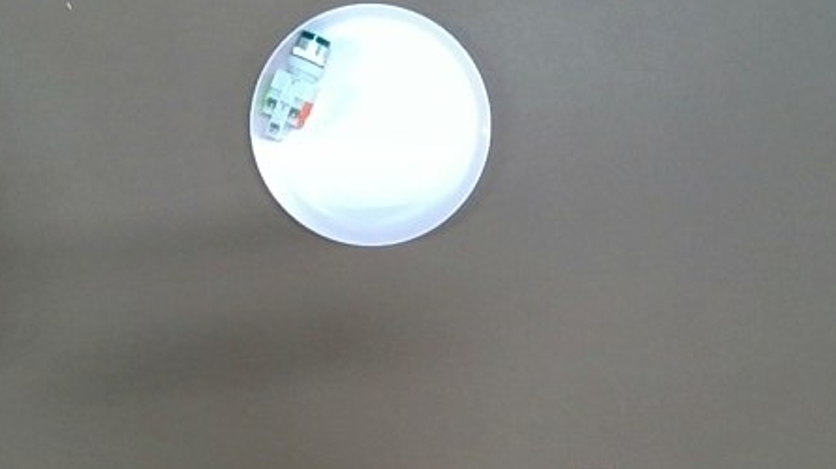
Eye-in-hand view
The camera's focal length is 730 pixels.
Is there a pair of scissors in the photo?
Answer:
No, there are no scissors in the photo.
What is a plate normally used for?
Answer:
Serving or holding food
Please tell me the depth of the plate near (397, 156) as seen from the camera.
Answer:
57.6 cm from the camera.
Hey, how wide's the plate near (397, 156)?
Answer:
Approximately 18.6 cm.
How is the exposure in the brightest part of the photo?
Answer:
The brightest part is overexposed, so it looks washed out to nearly pure white.
